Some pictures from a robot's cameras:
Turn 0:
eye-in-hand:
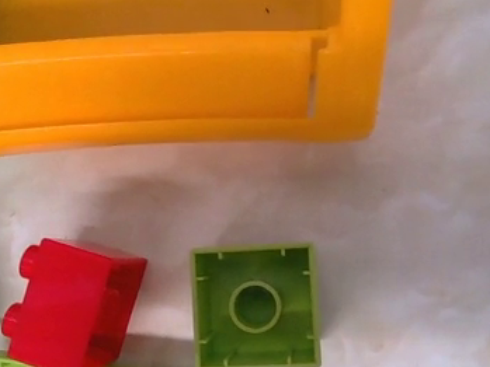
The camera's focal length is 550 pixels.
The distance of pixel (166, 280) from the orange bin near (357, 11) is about 93 mm.
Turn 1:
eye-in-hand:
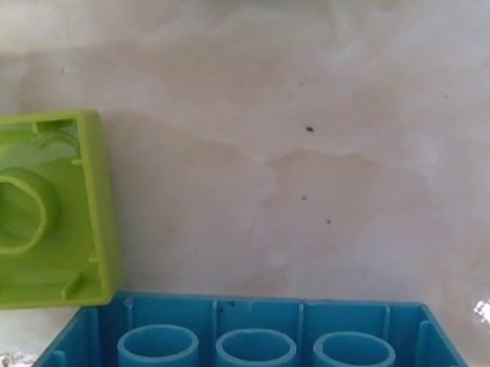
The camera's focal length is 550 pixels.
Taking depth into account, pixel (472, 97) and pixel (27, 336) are 94 mm apart.
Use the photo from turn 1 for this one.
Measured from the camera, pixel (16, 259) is 96 mm away.
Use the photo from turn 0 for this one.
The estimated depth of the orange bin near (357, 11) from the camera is 116 mm.
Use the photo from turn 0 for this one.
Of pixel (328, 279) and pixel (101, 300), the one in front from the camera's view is pixel (101, 300).
